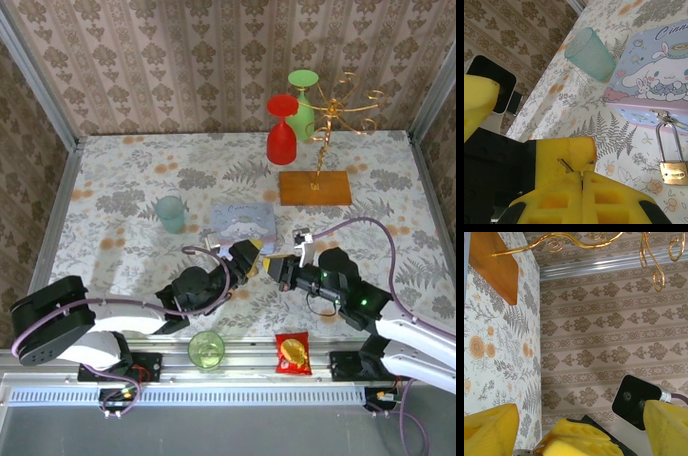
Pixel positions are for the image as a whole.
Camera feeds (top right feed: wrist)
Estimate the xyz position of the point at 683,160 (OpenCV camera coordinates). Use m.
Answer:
(0.123, 0.056, 0.204)

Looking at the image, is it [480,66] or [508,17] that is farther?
[508,17]

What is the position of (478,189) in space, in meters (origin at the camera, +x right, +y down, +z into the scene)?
(-0.064, 0.051, 0.120)

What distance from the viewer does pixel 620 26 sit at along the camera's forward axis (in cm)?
47.9

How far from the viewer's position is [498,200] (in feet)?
0.457

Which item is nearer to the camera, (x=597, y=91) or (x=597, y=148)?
(x=597, y=148)

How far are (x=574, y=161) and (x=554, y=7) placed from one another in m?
0.802

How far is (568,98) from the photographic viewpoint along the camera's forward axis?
1.566 feet

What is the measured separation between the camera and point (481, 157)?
0.428ft

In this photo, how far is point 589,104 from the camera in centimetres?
40.1

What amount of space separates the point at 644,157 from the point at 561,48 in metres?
0.563

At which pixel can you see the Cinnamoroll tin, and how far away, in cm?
[672,79], 19.8 cm

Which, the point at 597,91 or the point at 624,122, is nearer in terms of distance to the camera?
the point at 624,122

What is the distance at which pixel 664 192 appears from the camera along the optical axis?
0.215 m

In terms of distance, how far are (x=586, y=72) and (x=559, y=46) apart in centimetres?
47.1

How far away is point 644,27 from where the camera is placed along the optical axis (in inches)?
15.84

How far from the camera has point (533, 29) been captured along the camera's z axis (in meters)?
0.729
